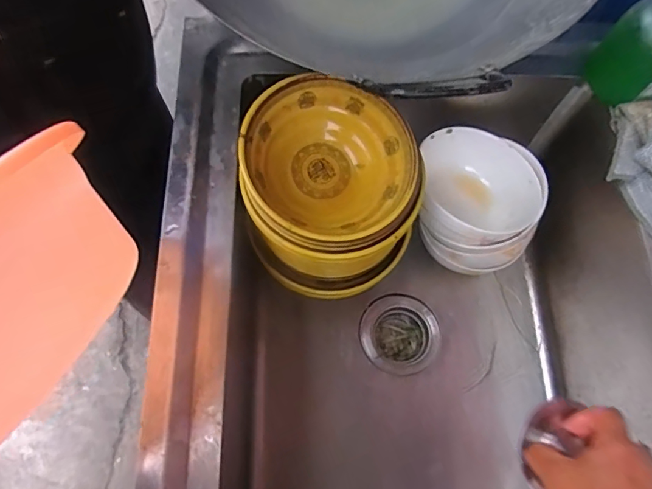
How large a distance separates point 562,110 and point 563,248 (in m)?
0.18

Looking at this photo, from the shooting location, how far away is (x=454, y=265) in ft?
2.15

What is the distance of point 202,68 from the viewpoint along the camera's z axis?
20.98 inches

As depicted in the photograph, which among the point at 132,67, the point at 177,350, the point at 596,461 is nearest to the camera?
the point at 596,461

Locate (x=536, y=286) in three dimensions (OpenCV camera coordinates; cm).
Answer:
(30.0, 5.9, 69.4)

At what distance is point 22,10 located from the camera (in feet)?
1.38

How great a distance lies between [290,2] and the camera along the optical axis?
60.2cm

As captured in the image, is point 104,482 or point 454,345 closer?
point 454,345

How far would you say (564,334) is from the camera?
63.5cm

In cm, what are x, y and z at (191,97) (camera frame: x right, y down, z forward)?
(-14.3, -15.6, 51.2)

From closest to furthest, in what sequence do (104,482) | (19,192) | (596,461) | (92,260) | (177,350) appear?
(19,192)
(92,260)
(596,461)
(177,350)
(104,482)

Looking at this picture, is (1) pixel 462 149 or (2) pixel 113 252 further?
(1) pixel 462 149

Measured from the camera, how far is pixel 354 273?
0.56 metres

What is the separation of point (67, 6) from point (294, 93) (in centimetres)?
23.0

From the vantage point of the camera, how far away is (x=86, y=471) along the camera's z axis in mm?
1078

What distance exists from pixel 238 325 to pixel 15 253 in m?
0.40

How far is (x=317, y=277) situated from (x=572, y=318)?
33.7 cm

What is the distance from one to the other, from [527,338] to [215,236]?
0.47m

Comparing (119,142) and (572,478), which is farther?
(119,142)

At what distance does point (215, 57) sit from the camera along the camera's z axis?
0.54 metres

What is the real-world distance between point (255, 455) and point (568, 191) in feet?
1.72

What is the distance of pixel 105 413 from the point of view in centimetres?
110.3

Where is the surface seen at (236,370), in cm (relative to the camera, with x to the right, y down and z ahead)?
(-11.4, 16.1, 61.9)
